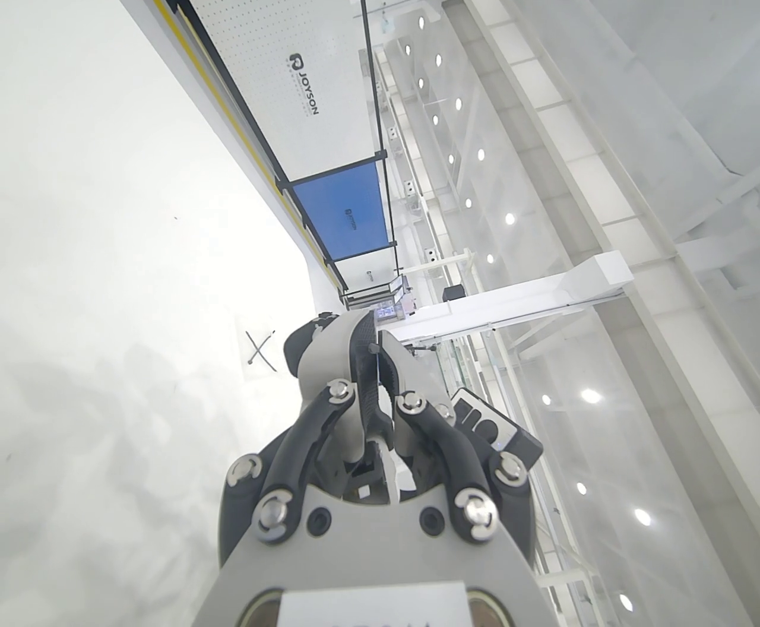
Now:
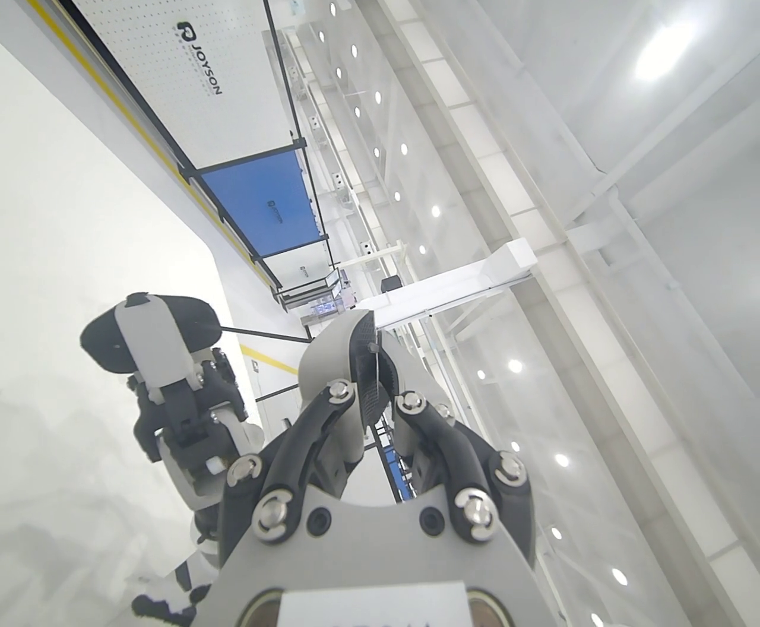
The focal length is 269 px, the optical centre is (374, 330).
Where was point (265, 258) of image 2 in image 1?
[337, 262]
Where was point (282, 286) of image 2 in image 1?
[348, 288]
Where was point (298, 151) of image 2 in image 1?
[378, 162]
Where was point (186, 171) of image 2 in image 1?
[281, 183]
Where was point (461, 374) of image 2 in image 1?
[523, 396]
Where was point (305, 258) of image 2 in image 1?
[372, 263]
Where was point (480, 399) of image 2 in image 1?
[542, 427]
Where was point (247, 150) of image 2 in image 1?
[331, 162]
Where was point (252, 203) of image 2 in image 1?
[330, 211]
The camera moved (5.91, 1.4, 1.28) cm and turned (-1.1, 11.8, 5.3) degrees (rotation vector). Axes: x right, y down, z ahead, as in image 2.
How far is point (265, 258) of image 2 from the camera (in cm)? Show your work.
Same point in image 1: (337, 262)
Lens distortion: small
Without the rotation = (337, 262) rotated by (1.1, -11.8, -5.3) degrees = (271, 259)
Shift in x = 271 - 265 = 6 px, too small to triangulate
Estimated depth ≈ 375.3 cm
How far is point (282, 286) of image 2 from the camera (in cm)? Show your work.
Same point in image 1: (348, 288)
Lens distortion: small
Without the rotation = (348, 288) rotated by (1.1, -11.8, -5.3) degrees = (286, 286)
Shift in x = 286 - 282 = 4 px, too small to triangulate
Estimated depth ≈ 457.8 cm
